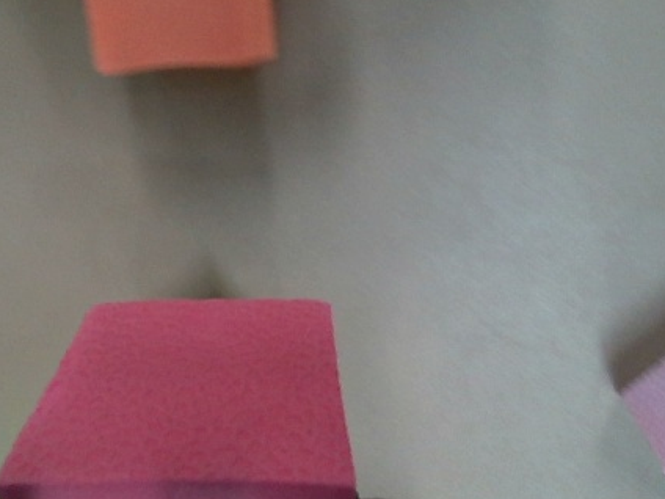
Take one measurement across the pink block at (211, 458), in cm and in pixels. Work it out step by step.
Actual span: about 5.9 cm
Edges: (8, 458), (350, 458)
Span in the image = 350 - 8 = 342 px
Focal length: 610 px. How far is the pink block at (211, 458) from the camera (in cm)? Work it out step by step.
Depth = focal length * actual span / span in the image = 610 * 5.9 / 342 = 10.5 cm
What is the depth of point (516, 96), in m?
0.26
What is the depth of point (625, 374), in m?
0.29
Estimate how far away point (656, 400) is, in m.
0.28
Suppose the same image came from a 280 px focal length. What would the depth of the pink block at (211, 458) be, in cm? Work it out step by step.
Depth = focal length * actual span / span in the image = 280 * 5.9 / 342 = 4.8 cm
